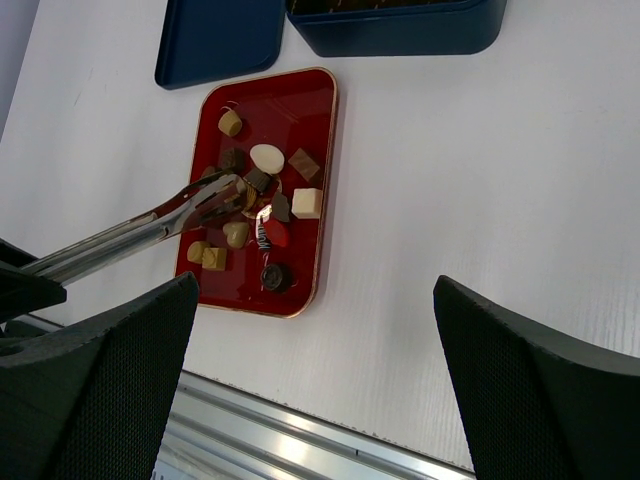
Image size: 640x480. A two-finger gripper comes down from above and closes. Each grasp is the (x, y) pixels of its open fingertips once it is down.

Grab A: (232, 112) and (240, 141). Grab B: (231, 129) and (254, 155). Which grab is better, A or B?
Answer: A

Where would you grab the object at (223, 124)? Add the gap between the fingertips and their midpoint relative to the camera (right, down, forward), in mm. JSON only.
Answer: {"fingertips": [[219, 135], [252, 121]], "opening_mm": 45, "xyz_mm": [-94, -121, 427]}

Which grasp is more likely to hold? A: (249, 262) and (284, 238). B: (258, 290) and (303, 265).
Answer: B

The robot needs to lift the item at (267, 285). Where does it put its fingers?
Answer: [[262, 290], [298, 265]]

